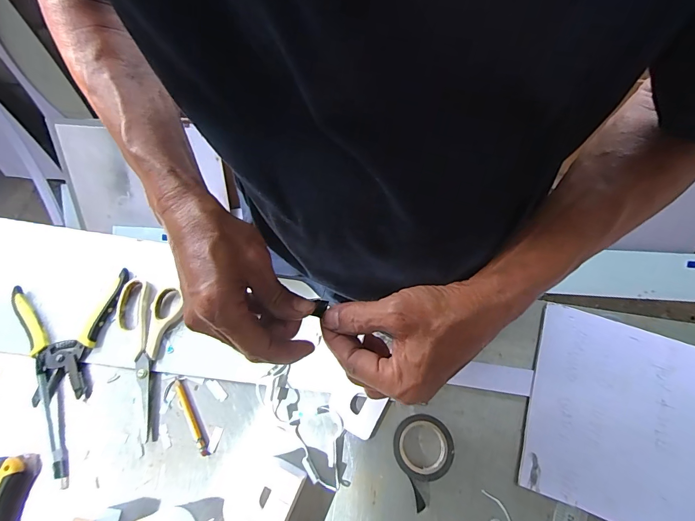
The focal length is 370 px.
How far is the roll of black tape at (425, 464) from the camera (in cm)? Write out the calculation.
Opposite edges: (397, 426), (428, 503)
True size across the view ≈ 8.6 cm
Apparent size = √((428 − 397)² + (503 − 426)²) = 83 px
Distance from the camera = focal length × true size / apparent size = 370 × 8.6 / 83 = 38.3 cm
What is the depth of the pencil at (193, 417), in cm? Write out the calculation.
Opposite edges: (176, 379), (206, 455)
True size across the view ≈ 9.1 cm
Apparent size = √((206 − 176)² + (455 − 379)²) = 82 px
Distance from the camera = focal length × true size / apparent size = 370 × 9.1 / 82 = 41.1 cm
